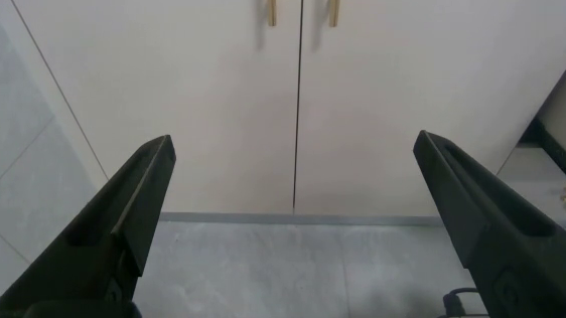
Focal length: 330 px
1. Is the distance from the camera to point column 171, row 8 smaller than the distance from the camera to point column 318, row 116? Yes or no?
yes
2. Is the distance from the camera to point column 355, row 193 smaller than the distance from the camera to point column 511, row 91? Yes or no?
no
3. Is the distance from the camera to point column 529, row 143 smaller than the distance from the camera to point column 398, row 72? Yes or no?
no
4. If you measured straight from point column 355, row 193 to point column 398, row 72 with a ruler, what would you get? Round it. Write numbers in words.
twenty-eight centimetres
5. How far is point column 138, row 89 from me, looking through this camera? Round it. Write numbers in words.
fifty-one centimetres
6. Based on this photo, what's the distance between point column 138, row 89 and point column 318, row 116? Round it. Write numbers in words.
thirty centimetres
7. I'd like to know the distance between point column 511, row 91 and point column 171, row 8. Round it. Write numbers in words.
fifty-one centimetres
